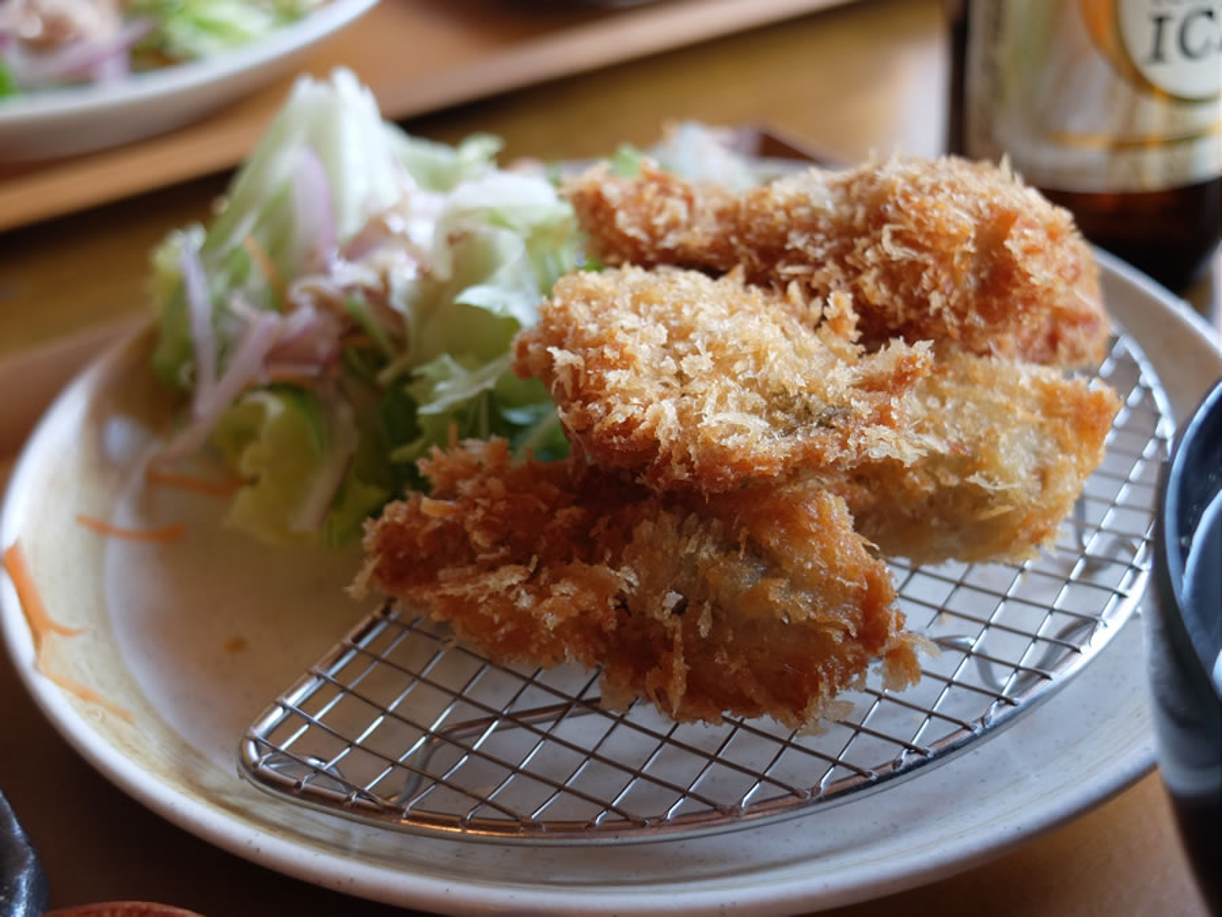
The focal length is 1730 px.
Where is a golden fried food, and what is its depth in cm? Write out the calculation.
Location: (646, 583)
Opposite edges: (369, 526), (915, 640)
Span in the image = √((915 - 369)² + (640 - 526)²) = 558 px
Physical span ≈ 8.5 cm
Depth = focal length · physical span / span in the image = 1730 · 8.5 / 558 = 26.4 cm
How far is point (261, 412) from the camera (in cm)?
34.9
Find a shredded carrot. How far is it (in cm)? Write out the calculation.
Location: (132, 533)
Opposite edges: (76, 520), (182, 535)
Span in the image = √((182 - 76)² + (535 - 520)²) = 107 px
Physical span ≈ 2.1 cm
Depth = focal length · physical span / span in the image = 1730 · 2.1 / 107 = 34.0 cm
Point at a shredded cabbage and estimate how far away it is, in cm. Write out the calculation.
Location: (356, 310)
Opposite edges: (230, 522), (482, 135)
Span in the image = √((482 - 230)² + (522 - 135)²) = 462 px
Physical span ≈ 9.2 cm
Depth = focal length · physical span / span in the image = 1730 · 9.2 / 462 = 34.5 cm
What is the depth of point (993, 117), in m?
0.386
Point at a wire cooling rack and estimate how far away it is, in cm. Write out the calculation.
Location: (736, 770)
Opposite edges: (261, 784), (1143, 580)
Span in the image = √((1143 - 261)² + (784 - 580)²) = 905 px
Physical span ≈ 14.6 cm
Depth = focal length · physical span / span in the image = 1730 · 14.6 / 905 = 27.9 cm
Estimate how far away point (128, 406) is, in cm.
35.7
